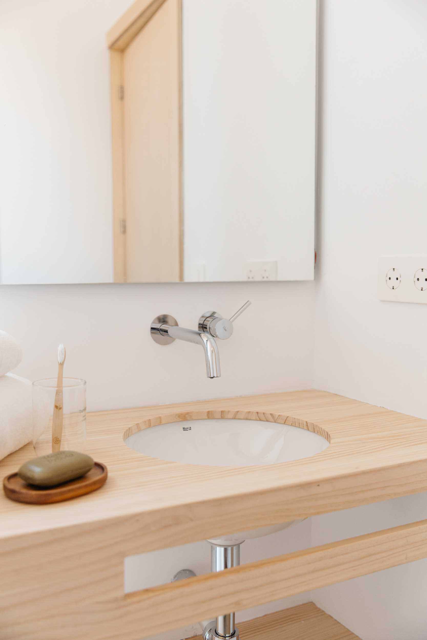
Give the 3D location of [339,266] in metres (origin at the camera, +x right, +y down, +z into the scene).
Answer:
(0.29, -0.12, 1.21)

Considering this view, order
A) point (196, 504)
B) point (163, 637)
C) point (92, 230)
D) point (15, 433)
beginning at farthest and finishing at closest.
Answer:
1. point (163, 637)
2. point (92, 230)
3. point (15, 433)
4. point (196, 504)

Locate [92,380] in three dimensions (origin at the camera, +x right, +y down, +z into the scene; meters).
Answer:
(-0.24, 0.12, 1.06)

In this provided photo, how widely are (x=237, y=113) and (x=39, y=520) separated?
3.05 ft

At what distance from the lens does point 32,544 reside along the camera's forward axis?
533 millimetres

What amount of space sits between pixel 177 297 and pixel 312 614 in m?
0.85

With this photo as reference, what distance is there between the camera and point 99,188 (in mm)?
1005

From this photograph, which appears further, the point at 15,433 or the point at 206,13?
the point at 206,13

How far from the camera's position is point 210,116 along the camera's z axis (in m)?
1.13

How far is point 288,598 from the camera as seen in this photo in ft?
4.41

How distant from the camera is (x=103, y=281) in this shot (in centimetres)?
103

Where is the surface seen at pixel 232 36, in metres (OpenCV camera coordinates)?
(0.04, -0.62, 1.16)

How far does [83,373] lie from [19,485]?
1.43 ft

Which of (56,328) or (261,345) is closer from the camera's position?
(56,328)

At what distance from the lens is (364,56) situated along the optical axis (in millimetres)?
1107

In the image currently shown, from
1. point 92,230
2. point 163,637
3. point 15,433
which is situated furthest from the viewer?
point 163,637

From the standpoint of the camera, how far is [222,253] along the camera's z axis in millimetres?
1167

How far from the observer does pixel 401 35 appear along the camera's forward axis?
101 cm

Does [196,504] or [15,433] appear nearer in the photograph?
[196,504]

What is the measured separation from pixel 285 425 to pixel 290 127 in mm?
678

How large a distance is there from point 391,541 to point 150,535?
1.25 feet

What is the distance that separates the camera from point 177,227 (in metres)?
1.10

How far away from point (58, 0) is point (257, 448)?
918mm
